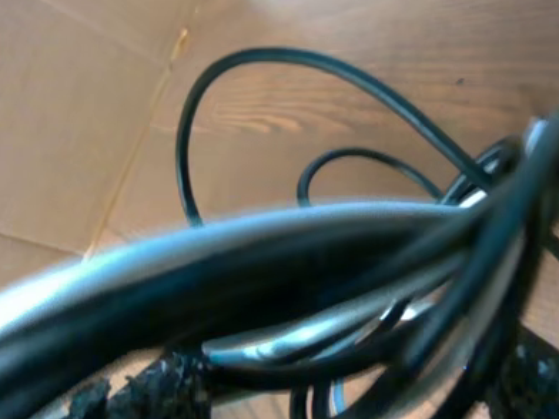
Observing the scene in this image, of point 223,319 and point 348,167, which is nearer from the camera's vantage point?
point 223,319

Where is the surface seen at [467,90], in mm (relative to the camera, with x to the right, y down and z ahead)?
(133, -85, 315)

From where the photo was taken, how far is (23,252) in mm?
825

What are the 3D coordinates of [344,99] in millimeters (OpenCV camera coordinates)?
(62, -104, 429)

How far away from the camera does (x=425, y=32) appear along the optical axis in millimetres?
368

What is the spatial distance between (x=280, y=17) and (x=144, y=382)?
23.22 inches

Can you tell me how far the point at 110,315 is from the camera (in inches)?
3.14

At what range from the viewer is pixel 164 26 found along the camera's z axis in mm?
870

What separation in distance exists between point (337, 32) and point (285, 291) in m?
0.441

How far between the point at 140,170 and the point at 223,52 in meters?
0.256

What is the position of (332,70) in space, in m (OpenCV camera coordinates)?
(0.053, -0.137, 0.449)

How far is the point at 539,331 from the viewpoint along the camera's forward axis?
22.6 centimetres

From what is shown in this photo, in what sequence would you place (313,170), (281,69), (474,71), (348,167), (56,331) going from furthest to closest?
(281,69) > (313,170) > (348,167) > (474,71) > (56,331)

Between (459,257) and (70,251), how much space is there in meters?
0.869

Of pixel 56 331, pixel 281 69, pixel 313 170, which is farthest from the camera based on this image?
pixel 281 69

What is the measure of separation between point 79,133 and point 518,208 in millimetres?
839

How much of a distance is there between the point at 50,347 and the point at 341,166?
1.112ft

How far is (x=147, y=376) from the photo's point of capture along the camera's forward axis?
77mm

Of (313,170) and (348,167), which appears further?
(313,170)

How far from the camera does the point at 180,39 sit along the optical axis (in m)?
0.889

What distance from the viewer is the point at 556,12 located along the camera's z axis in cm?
27.6

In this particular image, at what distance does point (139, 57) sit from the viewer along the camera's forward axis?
85.7 cm

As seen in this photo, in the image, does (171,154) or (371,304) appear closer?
(371,304)
